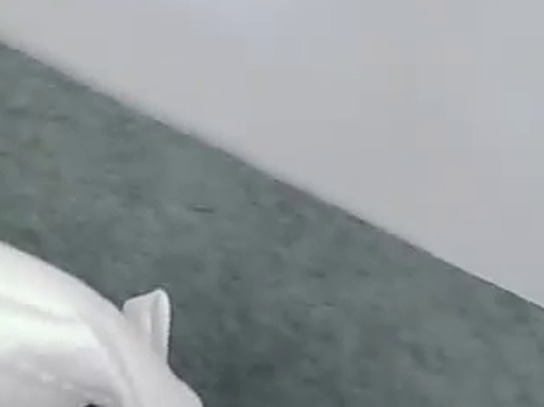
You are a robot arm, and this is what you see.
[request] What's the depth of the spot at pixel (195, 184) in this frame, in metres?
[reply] 0.41 metres
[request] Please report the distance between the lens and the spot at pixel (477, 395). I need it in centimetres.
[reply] 44 centimetres
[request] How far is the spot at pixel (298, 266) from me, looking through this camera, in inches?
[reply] 17 inches
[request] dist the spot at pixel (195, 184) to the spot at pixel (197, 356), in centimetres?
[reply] 9 centimetres
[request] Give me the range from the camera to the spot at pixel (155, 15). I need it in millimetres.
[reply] 384 millimetres
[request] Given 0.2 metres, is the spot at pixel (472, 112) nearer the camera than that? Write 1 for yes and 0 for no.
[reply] 0
